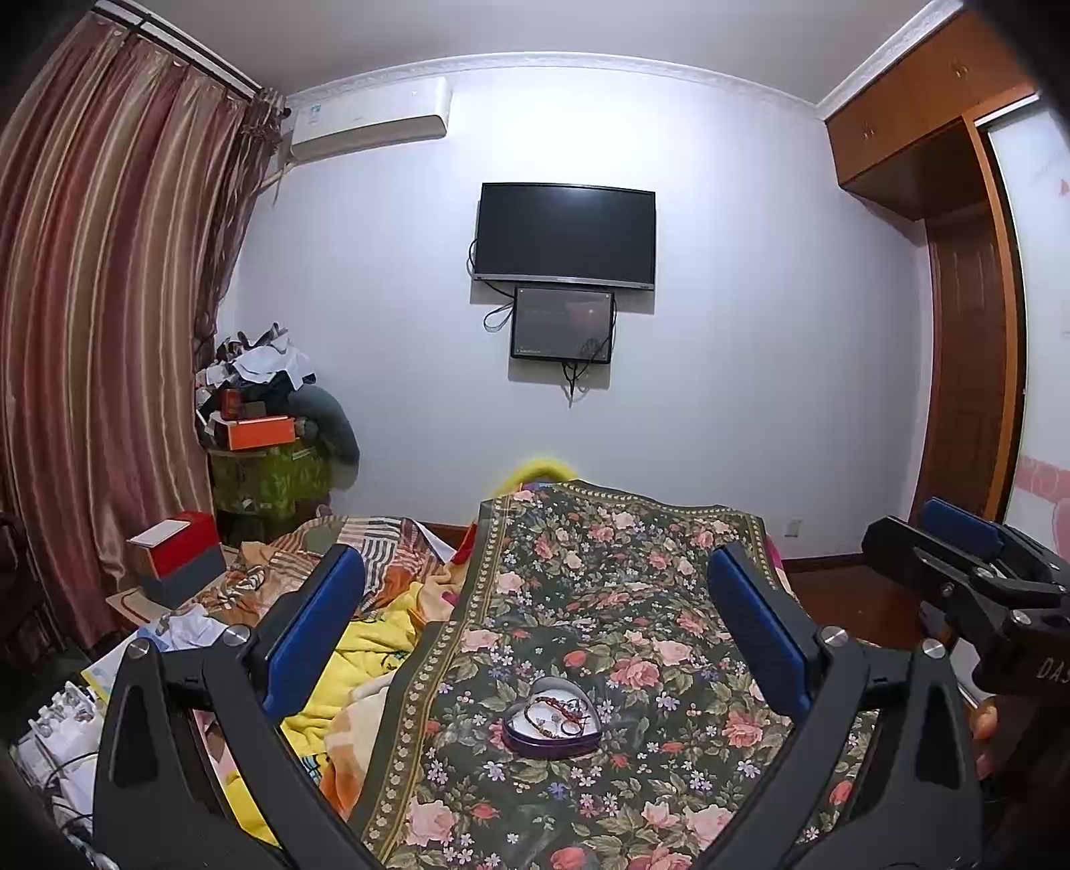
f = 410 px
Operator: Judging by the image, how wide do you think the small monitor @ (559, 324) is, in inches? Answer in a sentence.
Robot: The real-world width of the small monitor @ (559, 324) is close to 15.3 in.
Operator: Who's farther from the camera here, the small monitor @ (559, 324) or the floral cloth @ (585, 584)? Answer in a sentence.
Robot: Comparing the small monitor @ (559, 324) with the floral cloth @ (585, 584), the object at greater depth is the small monitor.
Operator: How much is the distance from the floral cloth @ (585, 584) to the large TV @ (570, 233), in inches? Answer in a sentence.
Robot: Between the floral cloth @ (585, 584) and the large TV @ (570, 233), the distance is 51.1 in.
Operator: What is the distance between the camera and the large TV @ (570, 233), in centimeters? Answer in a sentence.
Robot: The camera is separated from the large TV @ (570, 233) by 148.7 cm.
